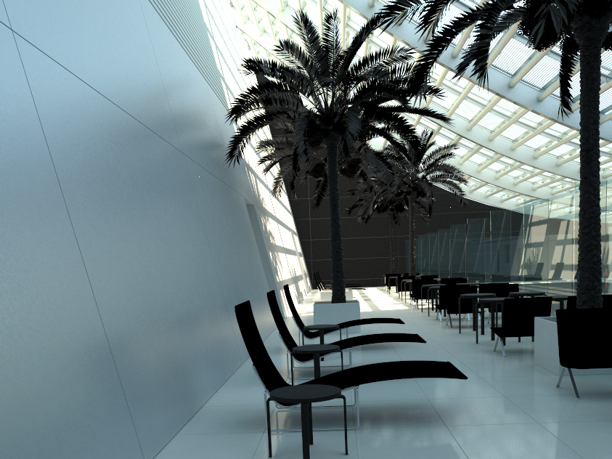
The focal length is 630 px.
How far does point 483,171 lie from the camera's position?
31.9 metres

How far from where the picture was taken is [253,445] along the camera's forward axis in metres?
5.08

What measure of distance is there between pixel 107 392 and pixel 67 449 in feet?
2.71

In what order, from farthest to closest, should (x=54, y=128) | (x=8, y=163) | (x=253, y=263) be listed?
(x=253, y=263) → (x=54, y=128) → (x=8, y=163)

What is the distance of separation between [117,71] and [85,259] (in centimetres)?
333

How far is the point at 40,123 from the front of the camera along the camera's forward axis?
479cm

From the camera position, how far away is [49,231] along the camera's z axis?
171 inches

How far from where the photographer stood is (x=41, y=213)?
4316mm

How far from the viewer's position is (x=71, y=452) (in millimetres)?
3604

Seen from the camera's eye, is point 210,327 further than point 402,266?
No

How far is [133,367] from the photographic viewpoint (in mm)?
5030

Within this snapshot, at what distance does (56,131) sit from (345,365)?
17.4ft

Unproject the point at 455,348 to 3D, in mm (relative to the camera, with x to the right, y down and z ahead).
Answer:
(2507, 1964, 10382)

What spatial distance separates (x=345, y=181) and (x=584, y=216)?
30.8 meters

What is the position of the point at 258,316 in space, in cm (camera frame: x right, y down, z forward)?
(-96, 175, 1281)

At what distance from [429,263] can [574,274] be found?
17.0 metres

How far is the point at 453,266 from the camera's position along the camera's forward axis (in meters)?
21.7

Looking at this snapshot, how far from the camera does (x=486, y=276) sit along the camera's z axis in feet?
61.5

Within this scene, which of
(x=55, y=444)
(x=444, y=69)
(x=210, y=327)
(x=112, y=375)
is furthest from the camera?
(x=444, y=69)

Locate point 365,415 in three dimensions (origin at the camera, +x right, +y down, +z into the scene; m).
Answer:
(0.58, 1.80, 5.98)

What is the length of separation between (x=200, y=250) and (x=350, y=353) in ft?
8.60

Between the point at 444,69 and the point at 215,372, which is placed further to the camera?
the point at 444,69

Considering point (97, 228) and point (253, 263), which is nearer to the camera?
point (97, 228)
